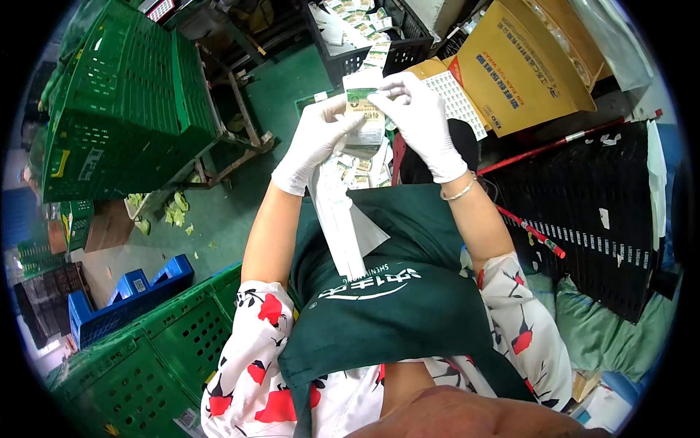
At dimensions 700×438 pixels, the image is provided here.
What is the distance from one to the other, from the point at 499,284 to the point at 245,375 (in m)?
0.337

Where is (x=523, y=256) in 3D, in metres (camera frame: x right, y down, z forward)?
(1.006, 0.219, 0.964)

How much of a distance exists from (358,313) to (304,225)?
1.058ft

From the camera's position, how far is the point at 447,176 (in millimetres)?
266

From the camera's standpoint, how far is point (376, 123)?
0.994 feet

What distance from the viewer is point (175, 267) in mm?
1198

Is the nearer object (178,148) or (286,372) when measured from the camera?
(286,372)

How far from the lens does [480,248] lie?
32.0 centimetres

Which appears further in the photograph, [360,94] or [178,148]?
[178,148]

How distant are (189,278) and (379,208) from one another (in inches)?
56.30

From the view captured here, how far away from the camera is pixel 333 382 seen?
180 millimetres

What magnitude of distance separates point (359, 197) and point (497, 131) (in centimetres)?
60.3

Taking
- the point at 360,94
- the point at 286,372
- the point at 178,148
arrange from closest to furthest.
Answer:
the point at 286,372 < the point at 360,94 < the point at 178,148

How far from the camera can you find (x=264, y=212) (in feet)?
1.045

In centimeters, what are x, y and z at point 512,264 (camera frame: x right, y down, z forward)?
(26.0, 7.3, 27.4)

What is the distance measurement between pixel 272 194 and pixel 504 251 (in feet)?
1.237

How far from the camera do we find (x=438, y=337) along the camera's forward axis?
19.4 centimetres

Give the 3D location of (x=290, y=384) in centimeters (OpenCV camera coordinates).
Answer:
(-5.5, 16.8, 17.5)

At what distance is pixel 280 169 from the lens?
0.978 feet

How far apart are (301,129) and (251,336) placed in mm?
268

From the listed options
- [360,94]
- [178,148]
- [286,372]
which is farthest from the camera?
[178,148]

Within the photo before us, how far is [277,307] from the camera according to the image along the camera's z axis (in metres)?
0.284
